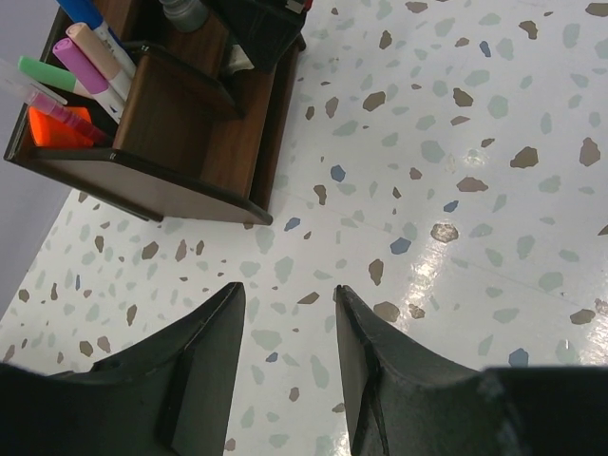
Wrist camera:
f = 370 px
finger-to-beige pen gap: 18.6 cm.
nearest to tool tip (the green marker at pixel [45, 73] vs the pink marker at pixel [66, 51]): The pink marker.
the orange highlighter side relative to gripper (left/right): Left.
gripper approach offset of the orange highlighter: 12.4 cm.
